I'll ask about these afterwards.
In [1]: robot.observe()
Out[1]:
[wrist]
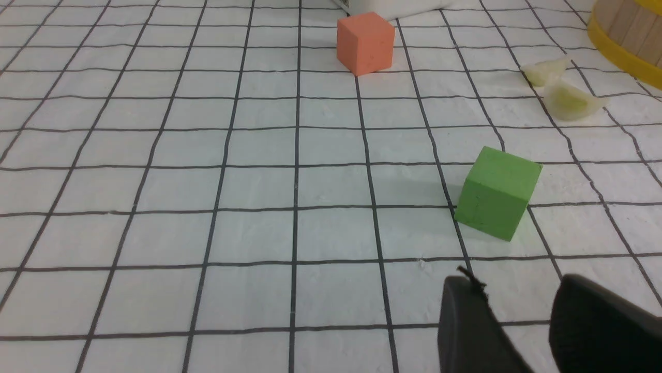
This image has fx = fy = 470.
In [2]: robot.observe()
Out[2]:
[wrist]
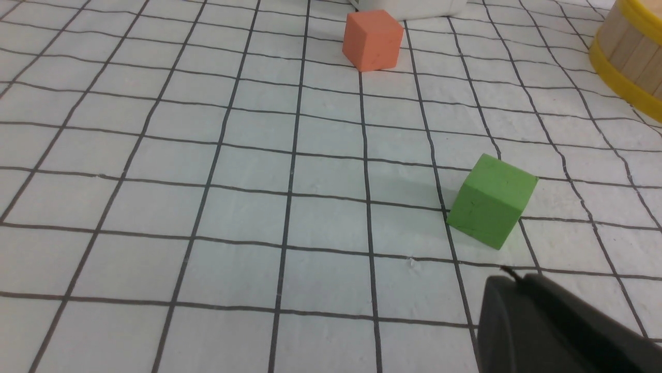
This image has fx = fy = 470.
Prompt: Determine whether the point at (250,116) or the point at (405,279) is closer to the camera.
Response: the point at (405,279)

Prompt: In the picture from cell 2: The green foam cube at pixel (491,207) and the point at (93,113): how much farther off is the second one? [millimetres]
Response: roughly 51 millimeters

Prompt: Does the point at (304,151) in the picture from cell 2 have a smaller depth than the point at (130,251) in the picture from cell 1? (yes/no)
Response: no

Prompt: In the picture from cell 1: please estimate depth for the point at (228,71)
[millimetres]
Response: roughly 389 millimeters

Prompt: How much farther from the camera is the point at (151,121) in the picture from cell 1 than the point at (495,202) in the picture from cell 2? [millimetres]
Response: 84 millimeters

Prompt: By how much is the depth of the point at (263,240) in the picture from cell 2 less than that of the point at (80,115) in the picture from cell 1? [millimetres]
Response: 89 millimeters

